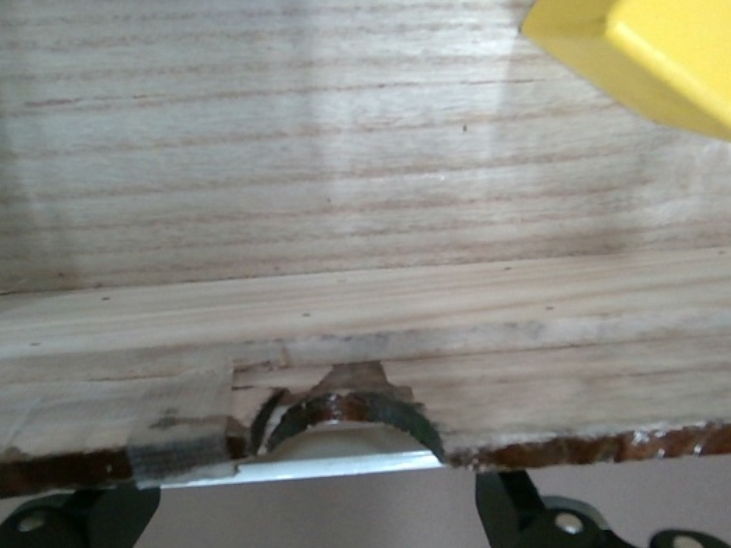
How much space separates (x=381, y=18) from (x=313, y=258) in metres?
0.07

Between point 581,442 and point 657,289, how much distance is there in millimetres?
61

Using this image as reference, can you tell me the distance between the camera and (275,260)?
0.532 ft

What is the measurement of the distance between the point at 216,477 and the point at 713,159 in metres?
0.17

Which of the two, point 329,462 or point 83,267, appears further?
point 83,267

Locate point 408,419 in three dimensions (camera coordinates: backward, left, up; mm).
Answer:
(-121, -9, -32)

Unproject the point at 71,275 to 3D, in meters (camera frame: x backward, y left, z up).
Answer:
(-0.157, 0.087, 0.000)

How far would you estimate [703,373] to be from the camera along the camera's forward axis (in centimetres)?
13.0

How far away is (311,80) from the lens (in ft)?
0.48

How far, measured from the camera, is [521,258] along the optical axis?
170mm

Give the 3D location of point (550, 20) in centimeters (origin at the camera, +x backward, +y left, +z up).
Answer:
(-12.7, -4.3, 6.0)

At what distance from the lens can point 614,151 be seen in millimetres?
161

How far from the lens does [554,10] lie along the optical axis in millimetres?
127

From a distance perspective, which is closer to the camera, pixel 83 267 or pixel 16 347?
pixel 16 347

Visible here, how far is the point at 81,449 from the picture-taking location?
10.8cm

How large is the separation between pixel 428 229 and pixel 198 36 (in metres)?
0.08

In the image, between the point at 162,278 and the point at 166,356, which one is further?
the point at 162,278

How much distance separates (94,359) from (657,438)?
0.13m

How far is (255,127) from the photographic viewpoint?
14.9cm

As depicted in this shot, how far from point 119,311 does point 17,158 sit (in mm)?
51

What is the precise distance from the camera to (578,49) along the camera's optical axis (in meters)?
0.12
